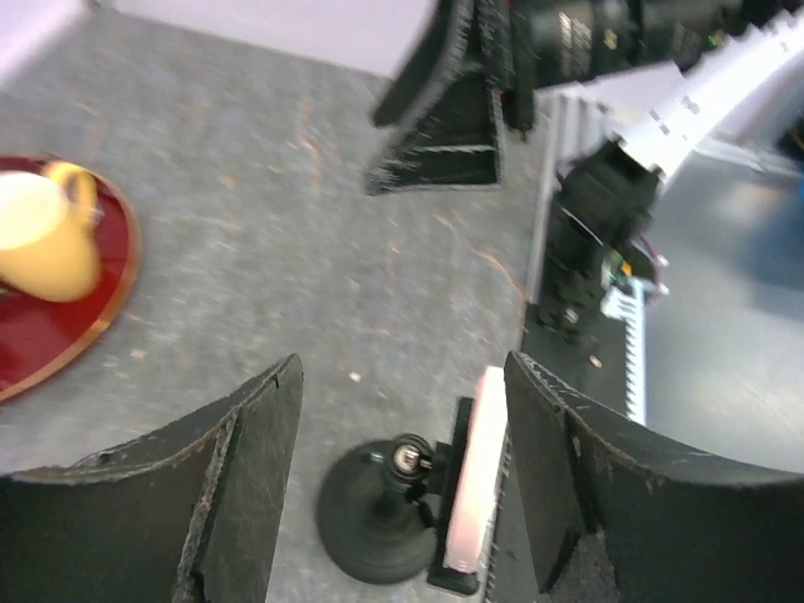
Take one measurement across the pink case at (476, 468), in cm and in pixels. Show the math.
Actual size ≈ 1.3 cm
Edges: (463, 466), (497, 473)
Size in pixels = √((497 - 463)² + (473 - 466)²) = 35 px
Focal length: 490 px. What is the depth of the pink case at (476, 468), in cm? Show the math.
Distance from the camera = focal length × actual size / size in pixels = 490 × 1.3 / 35 = 18.2 cm
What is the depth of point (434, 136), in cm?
26.1
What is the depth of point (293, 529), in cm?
39.5
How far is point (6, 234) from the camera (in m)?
0.39
